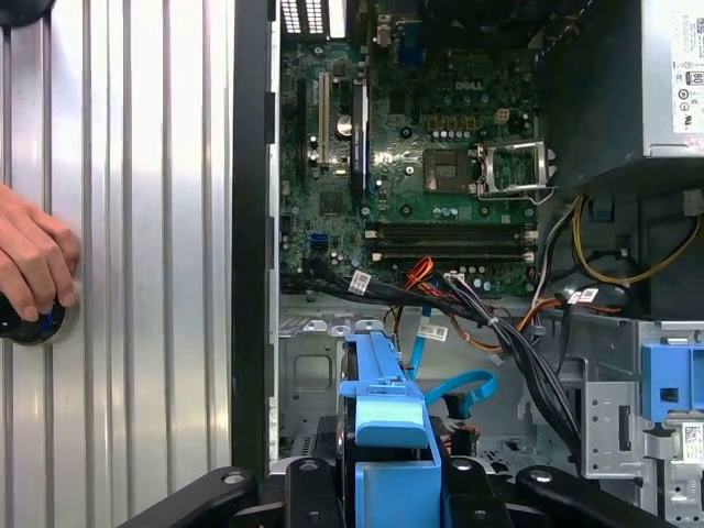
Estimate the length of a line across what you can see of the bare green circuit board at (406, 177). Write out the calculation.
Physical size: about 19.7 cm
Opposite edges: (402, 271), (411, 67)
Size in the image = sqrt((411 - 402)^2 + (271 - 67)^2) = 204 px
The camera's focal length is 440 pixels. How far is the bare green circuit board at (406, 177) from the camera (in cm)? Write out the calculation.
Distance = focal length * physical size / size in the image = 440 * 19.7 / 204 = 42.5 cm
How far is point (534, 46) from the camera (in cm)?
39.7
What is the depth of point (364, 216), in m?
0.41
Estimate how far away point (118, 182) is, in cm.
42.9
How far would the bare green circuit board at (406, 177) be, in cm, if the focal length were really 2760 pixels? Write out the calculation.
Distance = focal length * physical size / size in the image = 2760 * 19.7 / 204 = 266.5 cm
